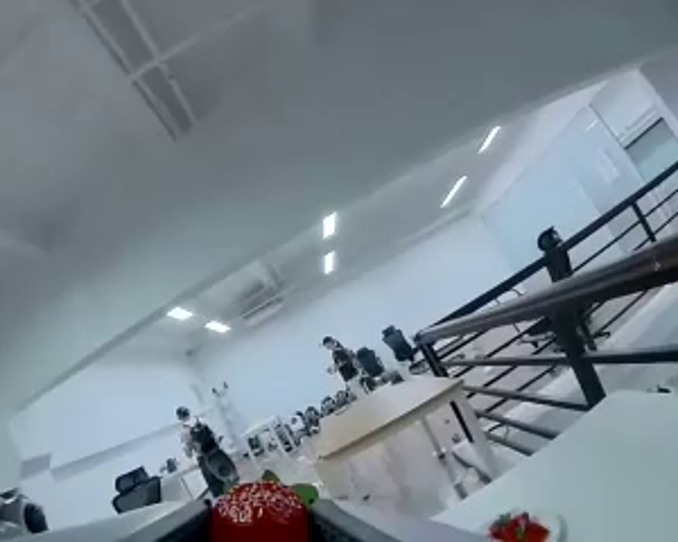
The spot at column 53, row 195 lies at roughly 7 ft from the camera.
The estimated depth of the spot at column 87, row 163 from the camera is 8 ft.
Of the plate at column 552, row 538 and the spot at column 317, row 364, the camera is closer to the plate at column 552, row 538.
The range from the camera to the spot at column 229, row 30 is 8 ft.
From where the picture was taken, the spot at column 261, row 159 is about 9 ft away.
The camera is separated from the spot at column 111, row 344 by 8 ft.
